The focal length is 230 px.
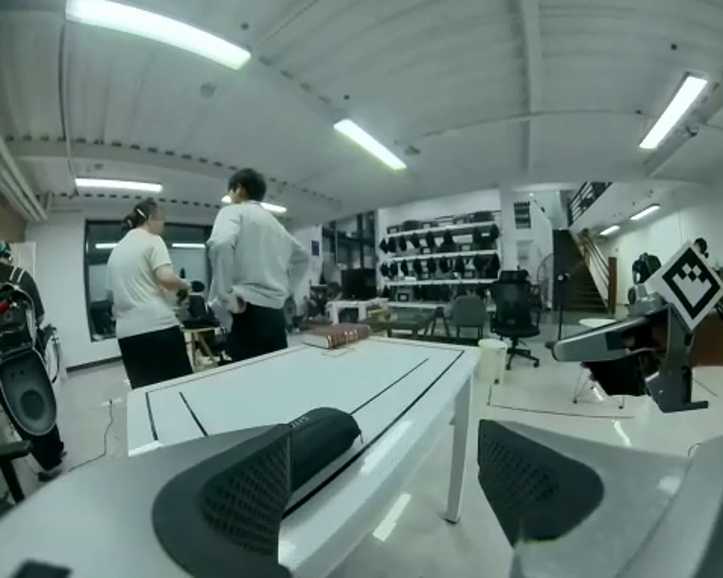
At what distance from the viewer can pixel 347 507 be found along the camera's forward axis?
0.563ft

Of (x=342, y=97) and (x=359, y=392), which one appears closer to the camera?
(x=359, y=392)

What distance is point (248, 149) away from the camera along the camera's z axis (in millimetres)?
2738

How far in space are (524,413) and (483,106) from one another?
298.9 cm

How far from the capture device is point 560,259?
14.935 feet

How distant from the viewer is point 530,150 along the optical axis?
228.0cm

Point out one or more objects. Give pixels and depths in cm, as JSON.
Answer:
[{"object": "case", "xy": [319, 435], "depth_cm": 22.9}]

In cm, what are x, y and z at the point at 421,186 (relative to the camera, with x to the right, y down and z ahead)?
(109.6, -197.0, 408.8)

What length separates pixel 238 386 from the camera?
481 millimetres

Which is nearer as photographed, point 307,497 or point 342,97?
point 307,497

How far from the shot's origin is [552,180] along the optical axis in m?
2.703

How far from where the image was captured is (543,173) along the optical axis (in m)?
2.761

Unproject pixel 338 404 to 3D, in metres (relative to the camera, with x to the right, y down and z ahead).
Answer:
(-0.047, 0.211, 0.389)

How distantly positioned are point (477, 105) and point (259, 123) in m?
2.380

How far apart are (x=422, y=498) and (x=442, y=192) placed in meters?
4.287

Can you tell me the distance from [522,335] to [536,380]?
0.535 meters

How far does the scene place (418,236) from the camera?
3.530m

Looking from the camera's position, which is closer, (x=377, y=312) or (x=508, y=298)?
(x=508, y=298)
